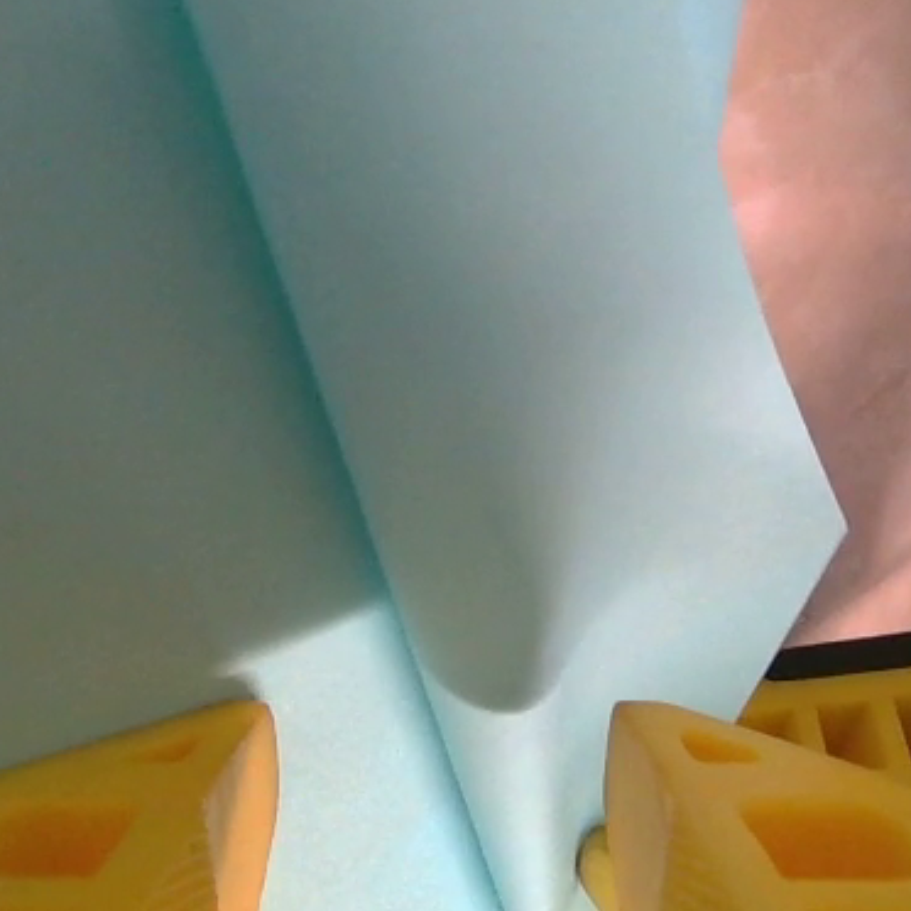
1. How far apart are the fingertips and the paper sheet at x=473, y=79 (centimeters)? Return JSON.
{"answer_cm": 6.2}
